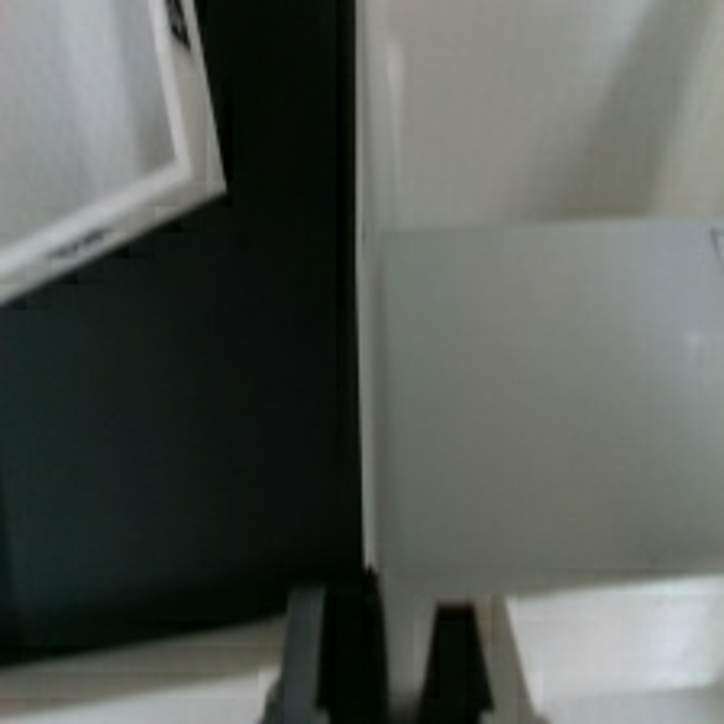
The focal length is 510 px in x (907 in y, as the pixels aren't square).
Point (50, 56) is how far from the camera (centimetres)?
roughly 21.4 centimetres
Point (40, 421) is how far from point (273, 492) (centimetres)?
roughly 10.6 centimetres
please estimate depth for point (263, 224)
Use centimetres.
roughly 22.5 centimetres
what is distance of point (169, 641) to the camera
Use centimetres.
roughly 23.9 centimetres
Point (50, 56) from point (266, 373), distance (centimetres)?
roughly 11.6 centimetres
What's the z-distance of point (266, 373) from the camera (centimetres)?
roughly 23.0 centimetres
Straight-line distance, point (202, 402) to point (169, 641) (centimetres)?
roughly 6.6 centimetres
